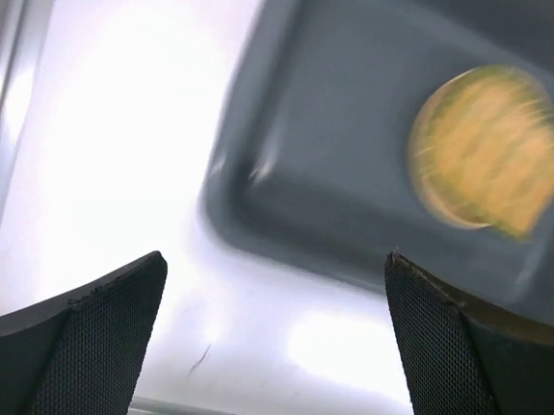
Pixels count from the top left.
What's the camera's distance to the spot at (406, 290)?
That's 11.7 centimeters.
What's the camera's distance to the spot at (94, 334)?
That's 9.5 centimeters.
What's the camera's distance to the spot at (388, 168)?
That's 49.1 centimeters.
